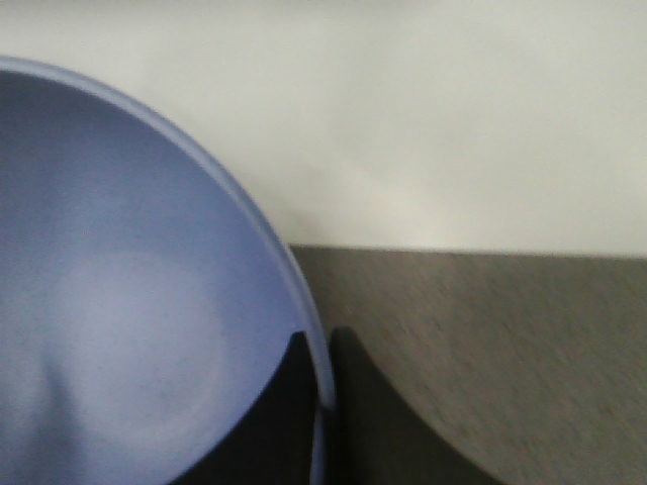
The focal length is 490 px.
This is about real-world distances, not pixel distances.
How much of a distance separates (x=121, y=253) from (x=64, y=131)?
4.1 centimetres

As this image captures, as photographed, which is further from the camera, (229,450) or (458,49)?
(458,49)

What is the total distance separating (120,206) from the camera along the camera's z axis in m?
0.154

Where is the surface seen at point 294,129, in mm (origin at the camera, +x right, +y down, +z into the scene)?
(-26, -80, 387)

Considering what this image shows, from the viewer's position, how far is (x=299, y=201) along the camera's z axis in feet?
1.456

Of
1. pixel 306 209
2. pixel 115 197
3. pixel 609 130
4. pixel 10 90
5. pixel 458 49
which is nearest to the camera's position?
pixel 10 90

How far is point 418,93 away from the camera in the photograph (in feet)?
1.152

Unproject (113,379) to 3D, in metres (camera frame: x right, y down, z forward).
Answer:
(-0.070, 0.048, 0.163)

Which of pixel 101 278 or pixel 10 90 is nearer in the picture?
pixel 10 90

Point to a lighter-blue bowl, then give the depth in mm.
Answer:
[122, 334], 163 mm

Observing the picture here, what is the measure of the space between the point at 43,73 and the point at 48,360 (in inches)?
3.63

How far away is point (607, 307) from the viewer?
396mm

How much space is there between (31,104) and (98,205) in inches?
1.33

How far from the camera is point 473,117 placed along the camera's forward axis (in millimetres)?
359

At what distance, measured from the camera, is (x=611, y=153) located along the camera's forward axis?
14.48 inches

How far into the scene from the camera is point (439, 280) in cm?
43.3

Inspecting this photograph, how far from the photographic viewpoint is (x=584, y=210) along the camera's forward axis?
1.353ft

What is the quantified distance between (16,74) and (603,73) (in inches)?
13.02
